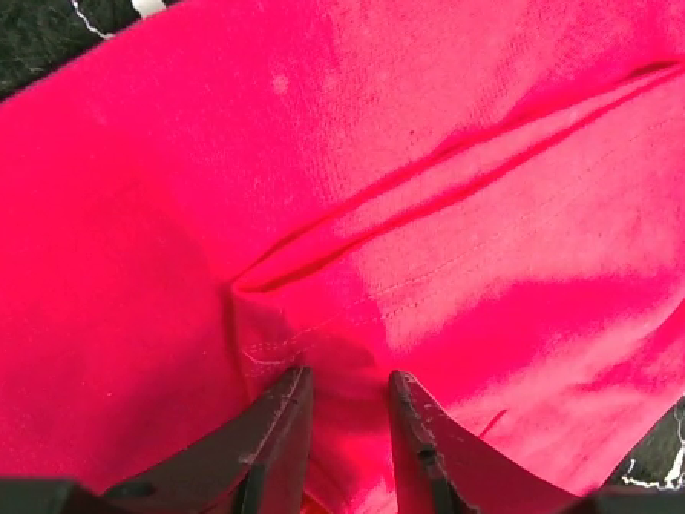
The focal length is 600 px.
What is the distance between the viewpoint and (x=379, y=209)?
16.1 centimetres

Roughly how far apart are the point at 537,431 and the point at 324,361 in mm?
98

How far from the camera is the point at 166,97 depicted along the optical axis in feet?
0.42

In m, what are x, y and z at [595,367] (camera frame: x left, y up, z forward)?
(-0.094, -0.041, 0.217)

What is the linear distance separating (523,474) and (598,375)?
0.16 meters

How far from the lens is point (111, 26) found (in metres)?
0.12

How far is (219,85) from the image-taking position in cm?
13.4

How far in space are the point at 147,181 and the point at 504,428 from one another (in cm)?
14.3

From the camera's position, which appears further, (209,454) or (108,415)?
(108,415)

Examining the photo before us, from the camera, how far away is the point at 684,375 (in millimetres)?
249

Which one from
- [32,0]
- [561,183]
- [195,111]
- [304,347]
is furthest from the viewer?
[561,183]

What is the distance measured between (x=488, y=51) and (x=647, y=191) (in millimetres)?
81

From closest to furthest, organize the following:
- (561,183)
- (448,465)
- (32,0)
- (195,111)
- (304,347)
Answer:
(448,465)
(32,0)
(195,111)
(304,347)
(561,183)

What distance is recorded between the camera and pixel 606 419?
22.8cm

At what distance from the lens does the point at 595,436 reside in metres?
0.23

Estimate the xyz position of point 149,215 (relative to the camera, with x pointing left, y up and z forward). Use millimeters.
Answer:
(43, 9, 134)

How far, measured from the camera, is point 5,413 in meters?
0.12

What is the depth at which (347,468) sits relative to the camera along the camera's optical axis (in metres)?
0.17

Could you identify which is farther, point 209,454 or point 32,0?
point 32,0

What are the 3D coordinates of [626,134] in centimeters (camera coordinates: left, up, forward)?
(-9.2, 4.0, 19.6)

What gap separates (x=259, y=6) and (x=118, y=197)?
51 mm

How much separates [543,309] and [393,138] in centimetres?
7.9
